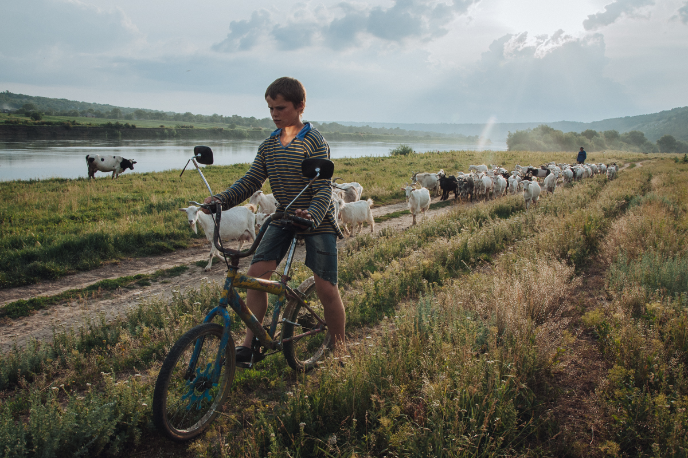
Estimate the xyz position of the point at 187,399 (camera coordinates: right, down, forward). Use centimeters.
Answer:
(-117, 128, 266)

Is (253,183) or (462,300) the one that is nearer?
(253,183)

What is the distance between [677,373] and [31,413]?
194 inches

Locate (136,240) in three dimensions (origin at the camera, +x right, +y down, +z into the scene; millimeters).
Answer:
(-5509, 312, 9391)

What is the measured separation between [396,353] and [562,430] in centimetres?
139

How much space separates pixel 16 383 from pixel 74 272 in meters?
4.59

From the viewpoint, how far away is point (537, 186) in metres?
15.7

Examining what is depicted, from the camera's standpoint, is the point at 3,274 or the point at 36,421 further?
the point at 3,274

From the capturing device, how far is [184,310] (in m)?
5.54

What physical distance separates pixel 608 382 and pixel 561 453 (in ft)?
2.68

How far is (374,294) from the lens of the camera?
5.50 m

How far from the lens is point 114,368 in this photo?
388 cm

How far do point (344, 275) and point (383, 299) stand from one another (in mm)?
1469

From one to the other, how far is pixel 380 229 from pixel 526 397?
9.17 meters

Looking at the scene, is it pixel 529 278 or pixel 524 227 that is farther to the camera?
pixel 524 227

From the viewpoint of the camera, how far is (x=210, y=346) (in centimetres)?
287

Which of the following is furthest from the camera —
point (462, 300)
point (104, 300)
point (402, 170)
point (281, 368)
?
point (402, 170)

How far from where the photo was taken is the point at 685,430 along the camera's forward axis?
230cm

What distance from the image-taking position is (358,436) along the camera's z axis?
2674 millimetres

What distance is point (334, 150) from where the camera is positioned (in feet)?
227

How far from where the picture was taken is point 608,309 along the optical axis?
4.18 metres

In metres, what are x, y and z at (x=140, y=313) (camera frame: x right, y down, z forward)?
(-3.03, 1.26, 5.28)

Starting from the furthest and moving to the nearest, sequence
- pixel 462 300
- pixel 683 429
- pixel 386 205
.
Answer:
pixel 386 205
pixel 462 300
pixel 683 429
